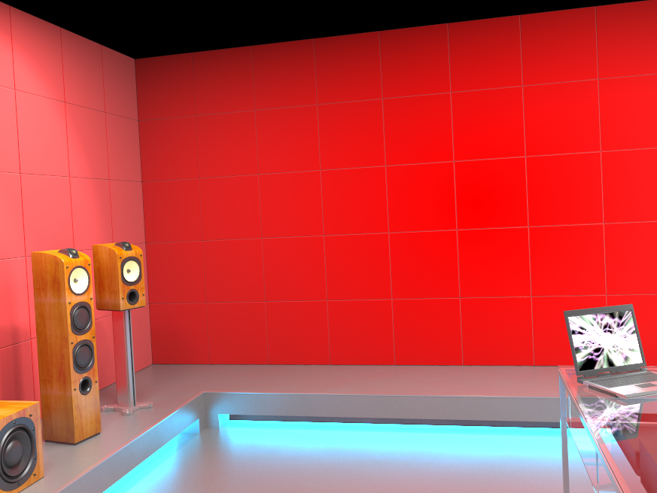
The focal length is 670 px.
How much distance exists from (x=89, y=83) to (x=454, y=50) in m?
2.63

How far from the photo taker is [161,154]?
17.6 ft

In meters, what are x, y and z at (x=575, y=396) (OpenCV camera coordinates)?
(0.92, 0.56, 2.53)

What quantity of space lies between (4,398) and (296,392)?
175 cm

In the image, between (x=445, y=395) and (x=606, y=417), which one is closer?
(x=606, y=417)

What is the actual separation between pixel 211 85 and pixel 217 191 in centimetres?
84

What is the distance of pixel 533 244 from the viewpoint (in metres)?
4.79

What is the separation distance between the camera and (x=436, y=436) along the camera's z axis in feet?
13.8

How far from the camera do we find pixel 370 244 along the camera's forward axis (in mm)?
5037

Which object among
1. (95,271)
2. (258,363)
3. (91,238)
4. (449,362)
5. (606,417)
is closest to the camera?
(606,417)

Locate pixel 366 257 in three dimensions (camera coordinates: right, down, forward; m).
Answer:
(0.28, 0.08, 5.05)

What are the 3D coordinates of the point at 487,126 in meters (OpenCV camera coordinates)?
(1.14, -0.87, 4.81)

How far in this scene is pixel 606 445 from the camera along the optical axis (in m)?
2.01

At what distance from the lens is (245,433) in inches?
173

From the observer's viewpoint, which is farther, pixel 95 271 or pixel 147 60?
pixel 147 60

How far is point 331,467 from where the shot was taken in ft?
12.3

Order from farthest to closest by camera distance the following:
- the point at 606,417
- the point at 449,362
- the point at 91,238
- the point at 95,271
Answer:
the point at 449,362 > the point at 91,238 > the point at 95,271 > the point at 606,417

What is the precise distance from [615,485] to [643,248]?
10.6 ft

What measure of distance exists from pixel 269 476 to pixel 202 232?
2.25m

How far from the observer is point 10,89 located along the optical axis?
12.7 ft

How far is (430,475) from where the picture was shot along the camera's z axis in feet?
11.8

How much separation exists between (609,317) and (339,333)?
8.52 feet

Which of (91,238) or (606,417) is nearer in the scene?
(606,417)
